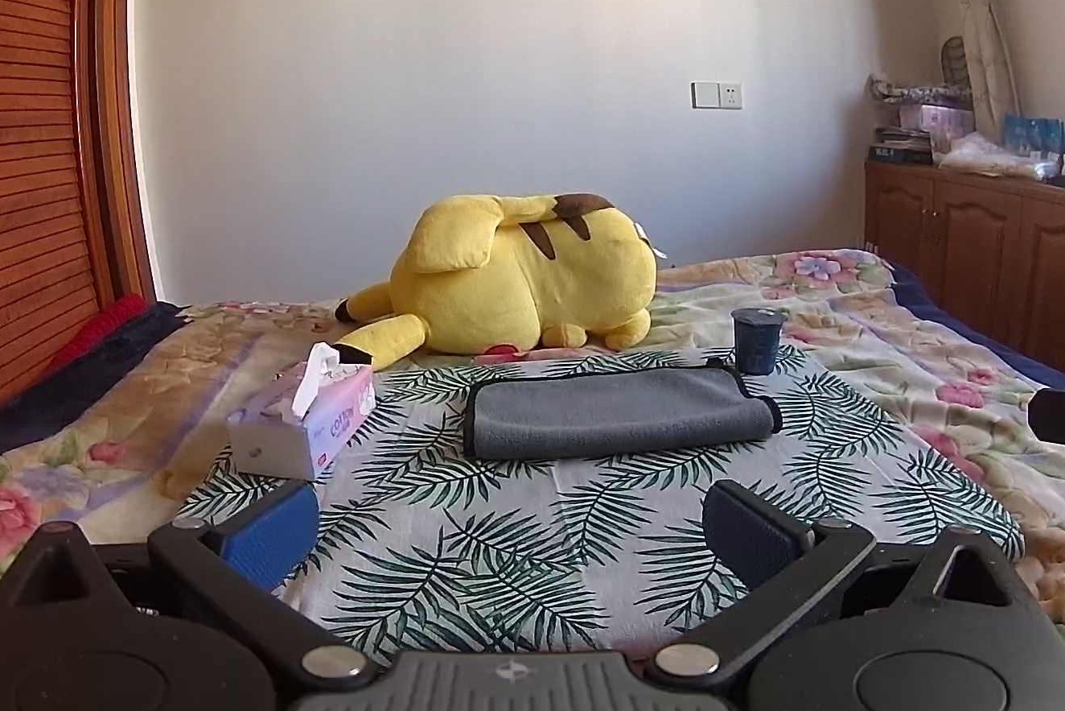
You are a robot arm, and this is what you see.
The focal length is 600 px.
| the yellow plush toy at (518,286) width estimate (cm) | 21.2 |
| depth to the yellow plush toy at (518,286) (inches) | 31.7 |
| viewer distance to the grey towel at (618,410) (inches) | 22.3 |
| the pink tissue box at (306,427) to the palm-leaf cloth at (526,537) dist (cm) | 20.2 |
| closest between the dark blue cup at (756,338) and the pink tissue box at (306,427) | pink tissue box |
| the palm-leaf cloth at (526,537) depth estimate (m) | 0.400 |
